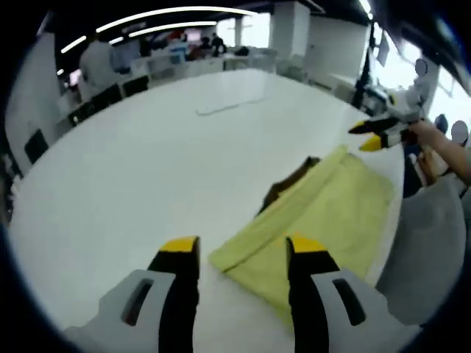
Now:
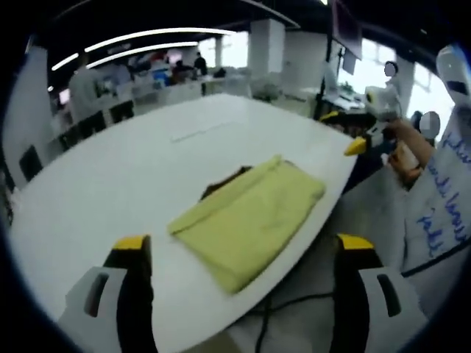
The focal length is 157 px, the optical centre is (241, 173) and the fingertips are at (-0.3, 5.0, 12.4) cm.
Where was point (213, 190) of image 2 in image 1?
[279, 191]
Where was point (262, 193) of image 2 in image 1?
[337, 194]
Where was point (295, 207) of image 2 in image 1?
[373, 216]
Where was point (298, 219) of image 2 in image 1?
[377, 232]
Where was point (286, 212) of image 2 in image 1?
[366, 223]
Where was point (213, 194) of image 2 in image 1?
[282, 198]
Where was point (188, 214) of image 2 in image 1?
[248, 236]
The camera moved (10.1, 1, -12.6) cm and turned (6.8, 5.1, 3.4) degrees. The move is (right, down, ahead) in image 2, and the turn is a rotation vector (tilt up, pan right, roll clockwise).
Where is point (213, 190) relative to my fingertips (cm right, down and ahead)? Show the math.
Same point in image 1: (279, 191)
Lens distortion: small
Corrected for the turn = (279, 191) rotated by (-6.8, -5.1, -3.4) degrees = (267, 208)
Parallax in x = 267 - 213 = 54 px
Pixels from centre = 267 - 241 = 26 px
Depth = (focal length * move right - pixels from centre * move ahead) / parallax = (157 * 10.1 - 26 * (-12.6)) / 54 = (1585.7 - (-327.6)) / 54 = 1913.3 / 54 = 35.4 cm
Right of the camera: about -6.5 cm
Down from the camera: about 3.9 cm
Offset = (right, down, depth) - fingertips = (-6.5, 3.9, 35.4) - (-0.3, 5.0, 12.4) = (-6.2, -1.1, 23.0) cm
If I closed now, would that point be between the fingertips? no
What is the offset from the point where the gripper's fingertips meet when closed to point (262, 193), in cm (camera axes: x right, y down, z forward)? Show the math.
Same point in image 1: (337, 194)
Lens distortion: too large to triangulate
Estimated depth: about 37.0 cm
Right of the camera = (x - centre x) * depth / focal length = (262 - 241) * 37.0 / 157 = 4.9 cm
Down from the camera = (y - centre y) * depth / focal length = (193 - 173) * 37.0 / 157 = 4.7 cm
Offset = (right, down, depth) - fingertips = (4.9, 4.7, 37.0) - (-0.3, 5.0, 12.4) = (5.2, -0.3, 24.6) cm
If I closed now, would that point be between the fingertips? no
